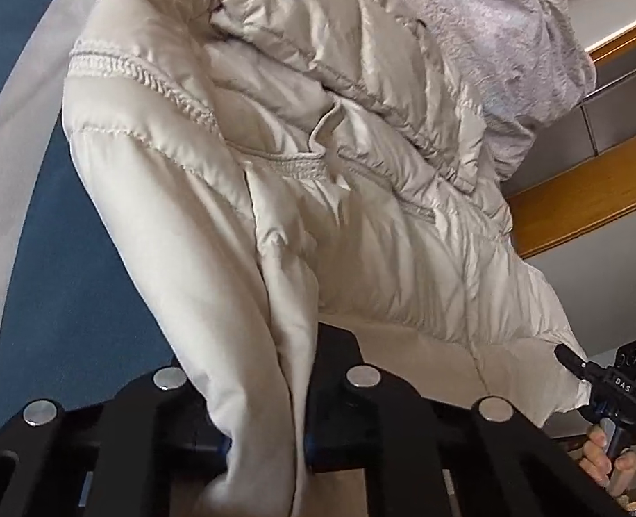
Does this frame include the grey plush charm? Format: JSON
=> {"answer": false}
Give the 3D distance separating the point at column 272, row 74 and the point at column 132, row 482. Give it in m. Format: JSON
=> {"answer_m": 0.210}
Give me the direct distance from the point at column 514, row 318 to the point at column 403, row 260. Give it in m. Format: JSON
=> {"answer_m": 0.217}
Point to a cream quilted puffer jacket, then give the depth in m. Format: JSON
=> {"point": [271, 125], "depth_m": 0.181}
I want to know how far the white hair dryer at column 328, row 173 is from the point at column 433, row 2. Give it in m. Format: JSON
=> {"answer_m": null}
